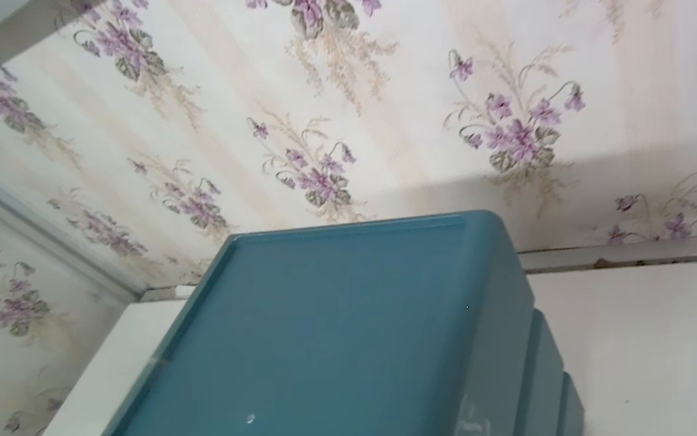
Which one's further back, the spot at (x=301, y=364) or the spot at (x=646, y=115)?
The spot at (x=646, y=115)
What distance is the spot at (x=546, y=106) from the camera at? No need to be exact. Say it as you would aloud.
Thirty-five centimetres
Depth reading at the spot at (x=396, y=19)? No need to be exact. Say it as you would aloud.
Thirty-six centimetres
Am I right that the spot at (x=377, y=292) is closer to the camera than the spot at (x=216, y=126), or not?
Yes
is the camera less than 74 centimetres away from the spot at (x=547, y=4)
Yes
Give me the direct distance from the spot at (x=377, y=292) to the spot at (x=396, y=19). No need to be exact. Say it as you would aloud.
Twenty-four centimetres
